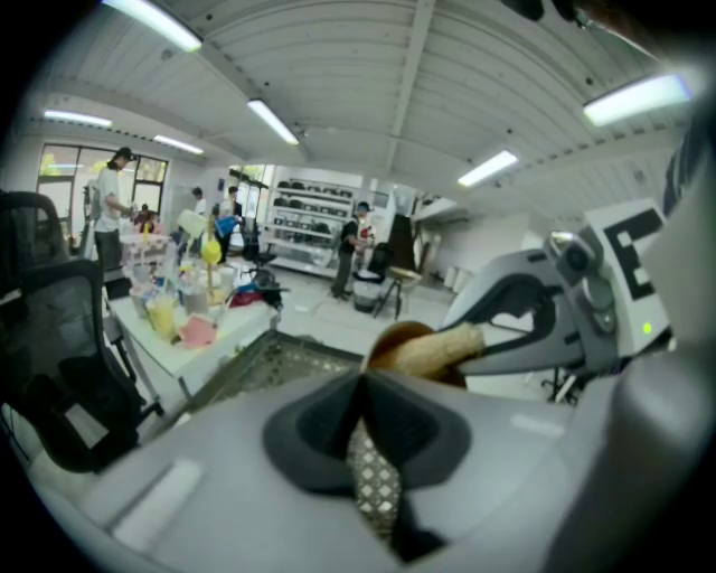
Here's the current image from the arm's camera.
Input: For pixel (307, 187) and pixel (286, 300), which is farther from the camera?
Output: Pixel (307, 187)
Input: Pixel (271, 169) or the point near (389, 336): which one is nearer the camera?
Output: The point near (389, 336)
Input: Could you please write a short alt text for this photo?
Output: Fisheye view from a robotic gripper in a bright workshop with people in the background.
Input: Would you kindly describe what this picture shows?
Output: A wide-angle view past gripper jaws shows a white room with a cluttered table, black chairs, shelves along the back and several people standing around, while another gripper is near a tan object on the right.
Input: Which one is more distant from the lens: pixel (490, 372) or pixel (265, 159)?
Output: Pixel (265, 159)
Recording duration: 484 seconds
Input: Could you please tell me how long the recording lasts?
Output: 484 seconds
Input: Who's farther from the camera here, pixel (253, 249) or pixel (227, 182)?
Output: Pixel (227, 182)
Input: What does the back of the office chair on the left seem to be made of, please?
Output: It seems to be made of black mesh.
